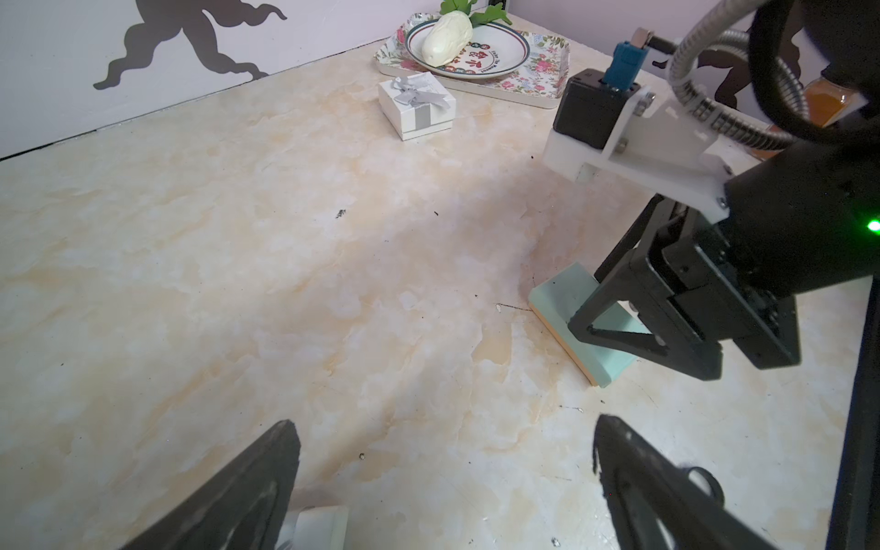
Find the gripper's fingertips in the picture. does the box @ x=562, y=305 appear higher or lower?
higher
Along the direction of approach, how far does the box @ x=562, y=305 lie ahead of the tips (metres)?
0.137 m
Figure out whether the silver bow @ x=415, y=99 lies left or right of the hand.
left
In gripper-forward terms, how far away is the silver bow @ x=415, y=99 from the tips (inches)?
13.7 in
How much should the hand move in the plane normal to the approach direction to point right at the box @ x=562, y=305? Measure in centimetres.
right by 9.2 cm; down by 4.8 cm
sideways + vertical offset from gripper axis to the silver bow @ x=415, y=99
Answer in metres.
left by 0.033 m; up by 0.085 m
